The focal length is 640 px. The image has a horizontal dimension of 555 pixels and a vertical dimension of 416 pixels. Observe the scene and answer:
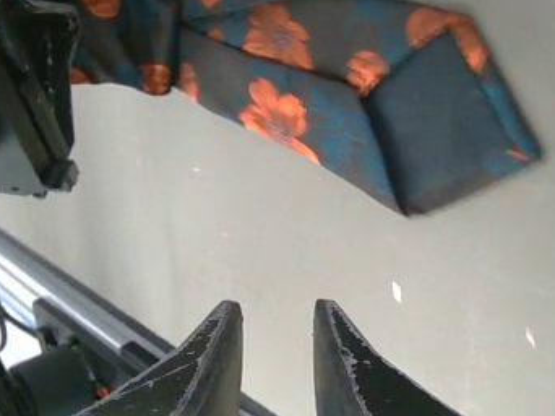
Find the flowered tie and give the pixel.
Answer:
(292, 59)

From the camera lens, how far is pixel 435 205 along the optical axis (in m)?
0.247

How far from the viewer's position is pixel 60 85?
0.864 feet

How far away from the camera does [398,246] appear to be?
0.271 m

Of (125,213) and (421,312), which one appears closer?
(421,312)

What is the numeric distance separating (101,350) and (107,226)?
4.83 inches

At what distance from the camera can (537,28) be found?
0.201m

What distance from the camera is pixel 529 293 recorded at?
0.231 meters

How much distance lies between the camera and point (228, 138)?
33.6cm

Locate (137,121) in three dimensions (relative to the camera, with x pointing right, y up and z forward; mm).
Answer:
(-87, 53, 397)

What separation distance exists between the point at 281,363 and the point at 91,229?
210 millimetres

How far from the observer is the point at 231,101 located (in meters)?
0.308

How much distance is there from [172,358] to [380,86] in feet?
0.560

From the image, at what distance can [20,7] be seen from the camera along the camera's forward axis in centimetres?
21.1

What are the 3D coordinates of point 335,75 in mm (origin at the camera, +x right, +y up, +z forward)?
(24, 54, 262)

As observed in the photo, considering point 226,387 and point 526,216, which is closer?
point 226,387

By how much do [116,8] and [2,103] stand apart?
0.122 meters

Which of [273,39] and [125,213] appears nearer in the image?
[273,39]
